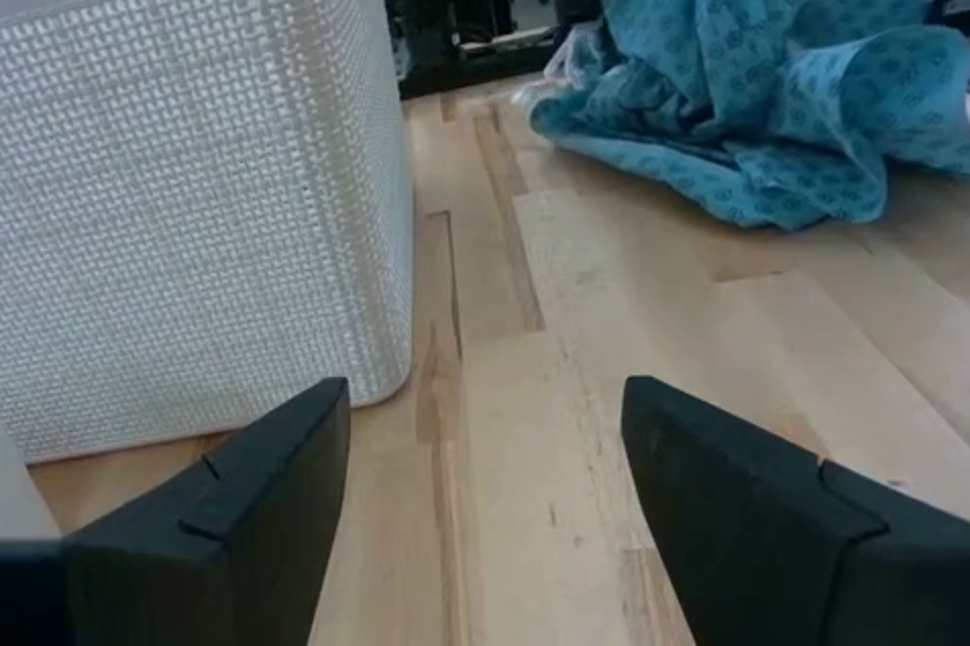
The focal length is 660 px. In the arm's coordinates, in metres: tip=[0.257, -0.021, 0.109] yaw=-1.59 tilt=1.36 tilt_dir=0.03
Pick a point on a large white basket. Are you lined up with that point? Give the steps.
Large white basket: at (90, 178)
Where the gripper would land if it went straight down: below the picture
Gap right in the picture ~ -0.144 m
Gap up in the picture ~ 0.152 m
Picture right, in the arm's axes = (cos(yaw), sin(yaw)) = (cos(-1.59), sin(-1.59)) = (-0.019, -1.000)
Picture up, in the arm's axes = (-sin(yaw), cos(yaw)) = (1.000, -0.019)
Move = gap right * picture right + gap up * picture up = -0.144 * (-0.019, -1.000) + 0.152 * (1.000, -0.019) = (0.155, 0.141) m
New position = tip + move = (0.257, -0.021) + (0.155, 0.141) = (0.412, 0.120) m
Distance to move = sqrt(0.155**2 + 0.141**2) = 0.210 m
Lined up (within 0.02 m)? 0.210 >= 0.02, so no
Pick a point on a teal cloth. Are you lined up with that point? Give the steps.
Teal cloth: at (765, 86)
Where the gripper would land if it went straight down: below the picture
Gap right in the picture ~ 0.172 m
Gap up in the picture ~ 0.301 m
Picture right, in the arm's axes = (cos(yaw), sin(yaw)) = (cos(-1.59), sin(-1.59)) = (-0.019, -1.000)
Picture up, in the arm's axes = (-sin(yaw), cos(yaw)) = (1.000, -0.019)
Move = gap right * picture right + gap up * picture up = 0.172 * (-0.019, -1.000) + 0.301 * (1.000, -0.019) = (0.298, -0.178) m
New position = tip + move = (0.257, -0.021) + (0.298, -0.178) = (0.555, -0.199) m
Distance to move = sqrt(0.298**2 + (-0.178)**2) = 0.347 m
Lined up (within 0.02 m)? 0.347 >= 0.02, so no
